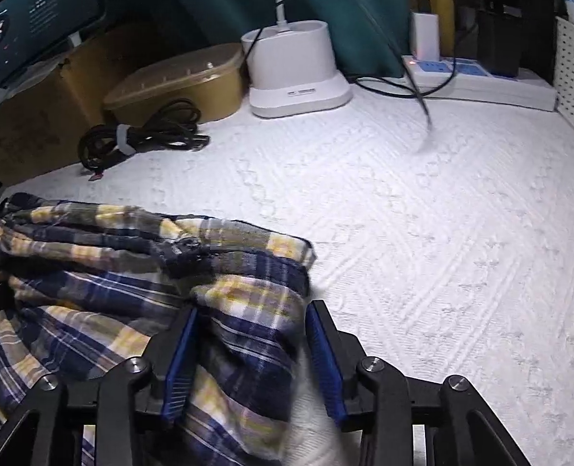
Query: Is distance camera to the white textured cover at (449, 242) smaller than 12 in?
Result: yes
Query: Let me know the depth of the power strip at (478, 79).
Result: 8.9 in
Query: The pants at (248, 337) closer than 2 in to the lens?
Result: no
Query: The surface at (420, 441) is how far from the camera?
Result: 3.6 in
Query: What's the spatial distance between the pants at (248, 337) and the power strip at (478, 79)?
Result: 12.4 in
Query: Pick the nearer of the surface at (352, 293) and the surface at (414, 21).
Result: the surface at (352, 293)
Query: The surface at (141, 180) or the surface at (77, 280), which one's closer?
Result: the surface at (77, 280)
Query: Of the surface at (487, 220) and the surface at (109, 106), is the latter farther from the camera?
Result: yes
